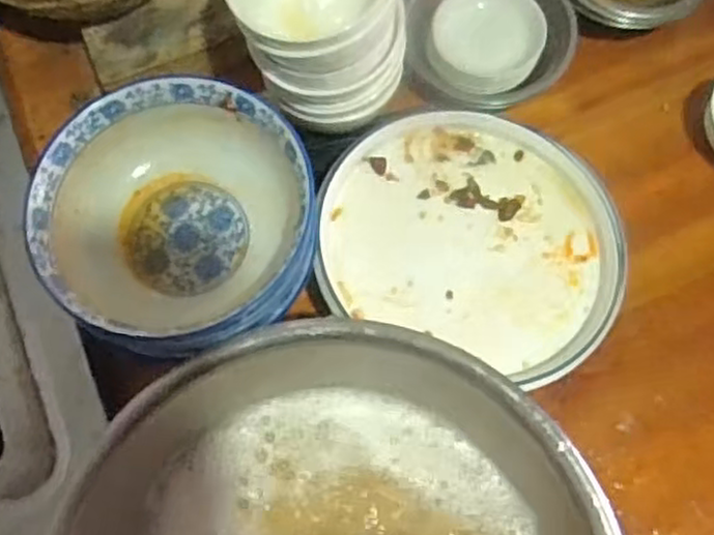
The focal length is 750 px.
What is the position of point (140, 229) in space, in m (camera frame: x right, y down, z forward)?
(-0.166, -0.029, 0.572)

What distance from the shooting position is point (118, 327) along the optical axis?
1.614 ft

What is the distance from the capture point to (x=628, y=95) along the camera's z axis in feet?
2.31

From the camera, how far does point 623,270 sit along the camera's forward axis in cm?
60.7

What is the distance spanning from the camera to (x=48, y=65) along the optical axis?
0.71m

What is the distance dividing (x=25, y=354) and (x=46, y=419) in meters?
0.05

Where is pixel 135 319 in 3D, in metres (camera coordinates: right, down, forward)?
(-0.155, 0.036, 0.525)

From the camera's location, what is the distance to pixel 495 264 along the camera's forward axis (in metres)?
0.60

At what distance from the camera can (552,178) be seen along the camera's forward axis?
2.099 feet

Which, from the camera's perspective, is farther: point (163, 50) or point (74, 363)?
point (163, 50)

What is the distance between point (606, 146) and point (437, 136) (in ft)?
0.52

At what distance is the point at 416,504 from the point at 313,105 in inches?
12.68

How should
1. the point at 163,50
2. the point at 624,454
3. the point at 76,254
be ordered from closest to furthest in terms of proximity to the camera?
1. the point at 76,254
2. the point at 624,454
3. the point at 163,50

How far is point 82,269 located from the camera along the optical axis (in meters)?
0.53

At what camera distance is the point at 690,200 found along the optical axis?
2.115 ft

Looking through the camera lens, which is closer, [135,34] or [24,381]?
[24,381]

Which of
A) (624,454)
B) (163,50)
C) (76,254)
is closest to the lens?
(76,254)

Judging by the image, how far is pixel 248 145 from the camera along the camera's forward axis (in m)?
0.56

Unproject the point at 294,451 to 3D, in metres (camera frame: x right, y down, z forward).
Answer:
(-0.046, 0.137, 0.561)

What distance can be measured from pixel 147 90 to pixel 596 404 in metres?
0.43

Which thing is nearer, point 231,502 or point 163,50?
point 231,502

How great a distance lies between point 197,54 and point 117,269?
0.23m

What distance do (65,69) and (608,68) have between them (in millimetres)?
521
